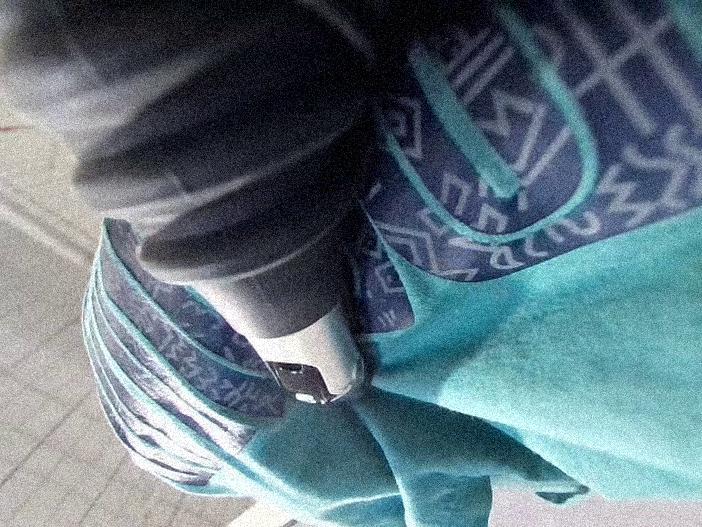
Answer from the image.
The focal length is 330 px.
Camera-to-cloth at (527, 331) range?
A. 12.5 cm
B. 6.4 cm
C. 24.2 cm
B
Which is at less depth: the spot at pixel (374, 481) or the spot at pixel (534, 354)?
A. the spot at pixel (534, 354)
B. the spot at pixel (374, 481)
A
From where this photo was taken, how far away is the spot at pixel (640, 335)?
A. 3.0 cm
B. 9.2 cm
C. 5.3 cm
C
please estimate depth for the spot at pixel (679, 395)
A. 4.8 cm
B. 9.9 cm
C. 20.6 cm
A
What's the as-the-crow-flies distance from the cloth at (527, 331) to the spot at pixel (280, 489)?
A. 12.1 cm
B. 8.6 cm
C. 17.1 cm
B
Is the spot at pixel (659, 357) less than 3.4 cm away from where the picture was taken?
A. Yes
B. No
B
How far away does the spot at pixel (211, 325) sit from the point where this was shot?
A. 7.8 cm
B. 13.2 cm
A
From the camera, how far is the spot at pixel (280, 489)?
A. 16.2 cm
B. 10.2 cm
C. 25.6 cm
B
